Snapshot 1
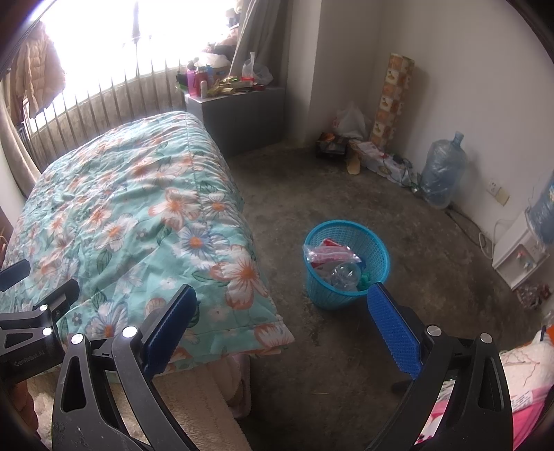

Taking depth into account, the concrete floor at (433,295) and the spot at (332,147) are 100.0 cm apart.
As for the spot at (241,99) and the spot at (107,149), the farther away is the spot at (241,99).
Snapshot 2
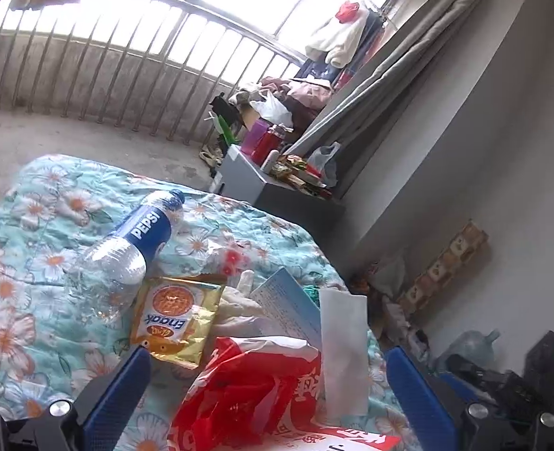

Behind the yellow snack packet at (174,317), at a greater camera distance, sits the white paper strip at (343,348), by 4.6 cm.
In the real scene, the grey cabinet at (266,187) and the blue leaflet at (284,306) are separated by 83.4 cm, point to point.
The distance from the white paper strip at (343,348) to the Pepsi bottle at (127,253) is 25.1 cm.
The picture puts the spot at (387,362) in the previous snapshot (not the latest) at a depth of 54.4 cm.
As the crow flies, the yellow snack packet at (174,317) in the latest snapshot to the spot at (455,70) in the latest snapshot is 169.7 cm.
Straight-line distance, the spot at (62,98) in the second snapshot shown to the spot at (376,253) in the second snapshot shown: 237.9 cm.
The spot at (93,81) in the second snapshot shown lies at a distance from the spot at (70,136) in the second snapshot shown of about 47.5 cm.
